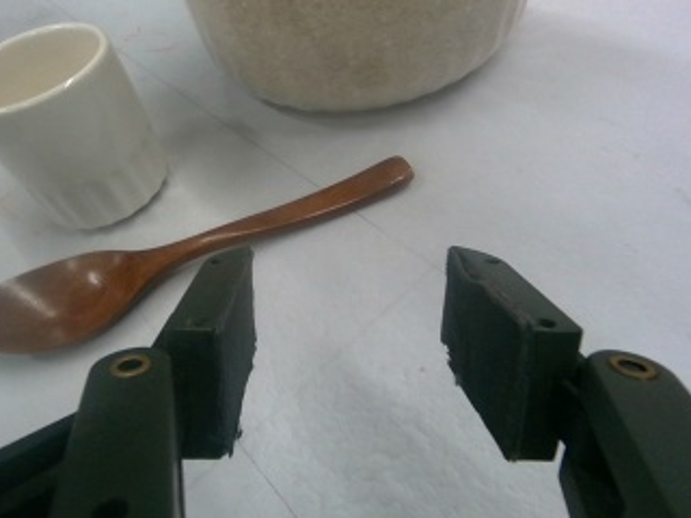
[request] From where this photo was taken, how far away is the point at <426, 154>, in centimeters?
[reply] Approximately 21.4 centimetres.
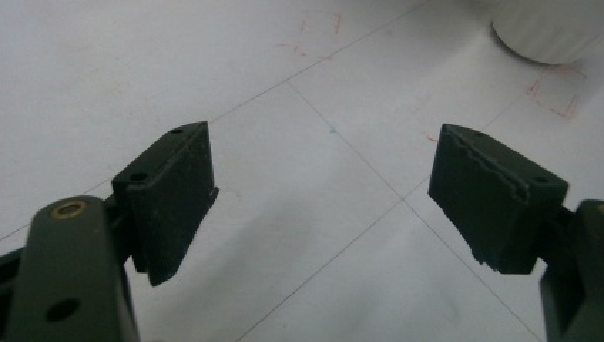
[request] From where this photo was taken, how far away is the point at <164, 32>, in centimeters?
[reply] Approximately 19.1 centimetres.
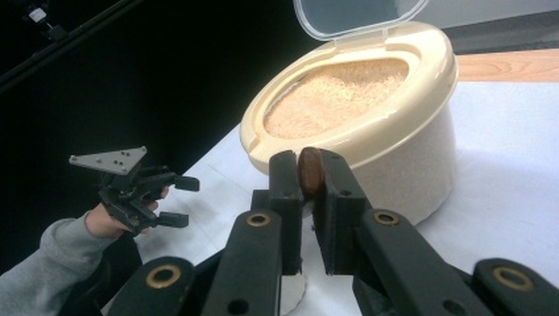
[request] From where this photo was taken, how far away is the point at <183, 134>, in centimeters?
[reply] Approximately 126.7 centimetres.
